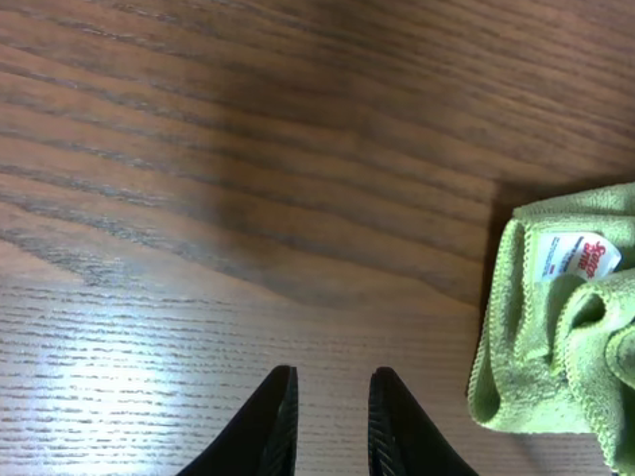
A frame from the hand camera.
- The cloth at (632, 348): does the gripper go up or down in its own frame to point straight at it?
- Down.
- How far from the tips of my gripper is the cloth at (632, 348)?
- About 14.6 cm.
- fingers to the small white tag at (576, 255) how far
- About 12.2 cm.
